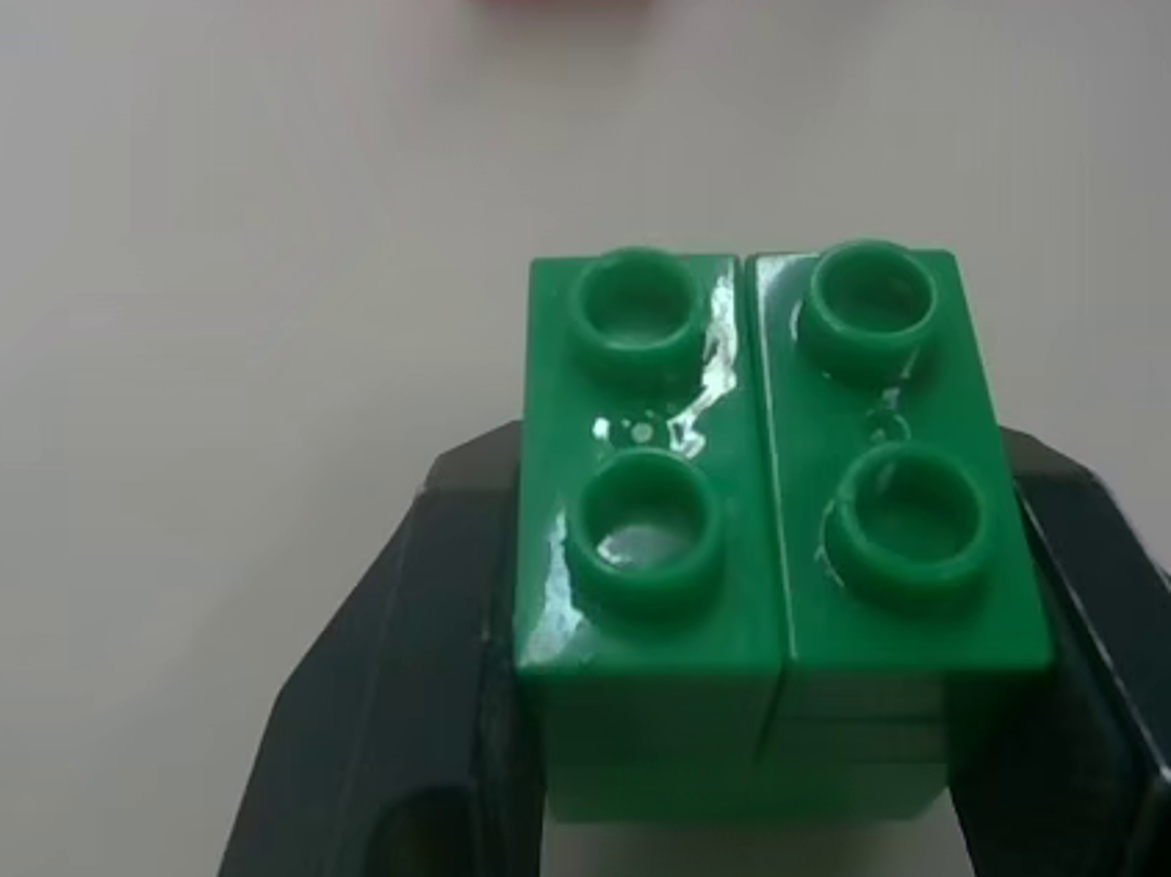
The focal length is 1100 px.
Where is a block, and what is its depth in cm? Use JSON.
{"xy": [646, 585], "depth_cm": 6.5}
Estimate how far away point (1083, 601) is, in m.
0.07
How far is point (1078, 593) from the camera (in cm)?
6.8
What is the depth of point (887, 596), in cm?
6.6
